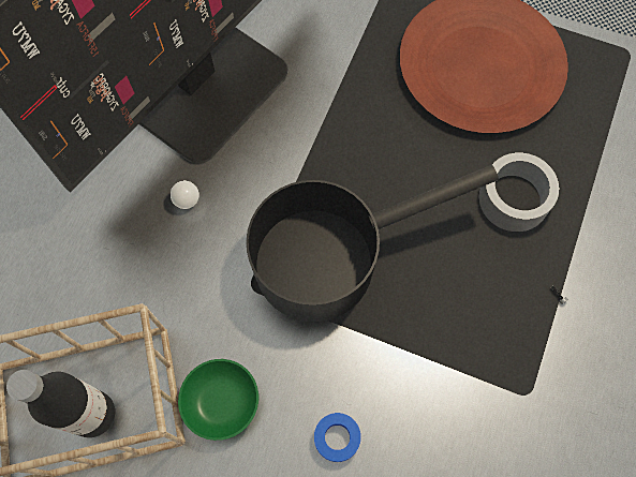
depth from camera for the bowl at <218, 399> -> 940 mm
How much is the distance from the point at <444, 436> to the plate at <484, 61>? -> 572 mm
How much distance separates the camera from the plate at <484, 61>? -> 1118 mm
What is the distance between the camera and the pot at <328, 242>? -> 1014 mm
I'd like the distance from the camera to the point at <90, 42>. -> 816 mm
How far into the scene is the point at <45, 427>, counting from the camera? -> 934 mm
How much distance separates the camera from the point at <487, 119>? -> 1072 mm
So how far is the pot at <328, 242> from the bowl at <218, 399>? -> 260 mm
